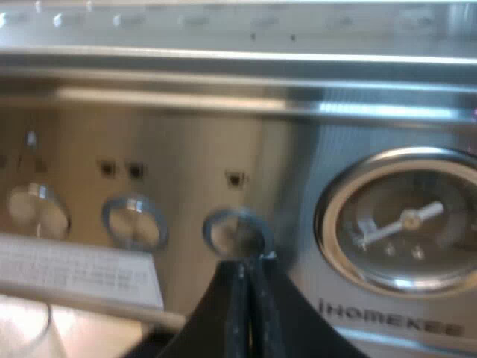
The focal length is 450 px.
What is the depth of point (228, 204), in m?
0.123
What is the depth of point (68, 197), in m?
0.133
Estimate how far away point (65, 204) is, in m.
0.135
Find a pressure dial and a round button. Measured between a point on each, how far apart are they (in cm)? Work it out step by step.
Pressure dial: at (402, 223), depth: about 11.6 cm
Round button: at (235, 230), depth: about 12.7 cm
Gap across the image: about 4.3 cm
Depth gap = 12.7 - 11.6 = 1.1 cm
Total distance = sqrt(gap across the image^2 + depth gap^2) = sqrt(4.3^2 + 1.1^2) = 4.4 cm
